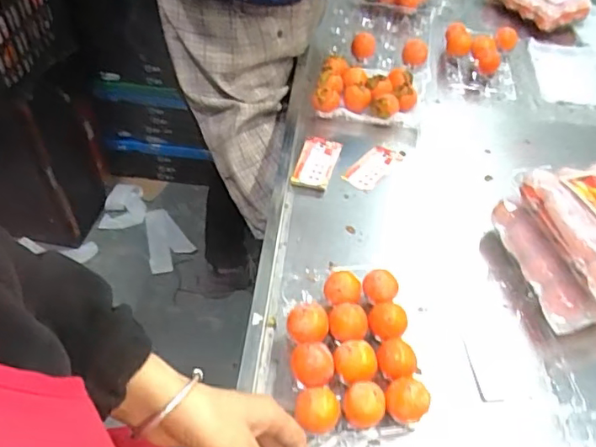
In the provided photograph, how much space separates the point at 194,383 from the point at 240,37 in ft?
1.984

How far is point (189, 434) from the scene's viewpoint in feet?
1.295

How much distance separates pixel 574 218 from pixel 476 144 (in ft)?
0.903

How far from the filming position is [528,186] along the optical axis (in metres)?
0.655

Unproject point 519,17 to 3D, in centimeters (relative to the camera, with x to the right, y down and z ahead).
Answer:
(47.2, -43.9, 113.7)

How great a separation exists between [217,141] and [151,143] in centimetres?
95.6

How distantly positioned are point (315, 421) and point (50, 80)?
1.283m

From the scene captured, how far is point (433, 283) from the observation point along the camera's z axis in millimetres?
683

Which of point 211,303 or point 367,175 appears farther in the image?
point 211,303

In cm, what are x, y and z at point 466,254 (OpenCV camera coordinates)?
(22.8, 4.2, 72.3)

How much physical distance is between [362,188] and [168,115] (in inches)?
41.34

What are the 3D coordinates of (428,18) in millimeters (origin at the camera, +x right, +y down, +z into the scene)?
(260, -408, 1074)

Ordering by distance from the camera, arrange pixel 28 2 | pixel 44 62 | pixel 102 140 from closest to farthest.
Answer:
pixel 28 2 < pixel 44 62 < pixel 102 140

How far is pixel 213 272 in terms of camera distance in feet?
5.078

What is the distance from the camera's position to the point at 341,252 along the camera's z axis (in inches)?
28.00

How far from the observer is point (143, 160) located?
5.986ft

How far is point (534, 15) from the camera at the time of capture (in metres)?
1.086

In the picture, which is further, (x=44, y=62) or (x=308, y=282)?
(x=44, y=62)

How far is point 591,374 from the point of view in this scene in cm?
70.2

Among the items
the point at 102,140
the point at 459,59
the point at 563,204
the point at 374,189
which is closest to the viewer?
the point at 563,204

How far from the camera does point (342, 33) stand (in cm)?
101.0

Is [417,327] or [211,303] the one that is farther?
[211,303]

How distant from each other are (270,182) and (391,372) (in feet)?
1.366
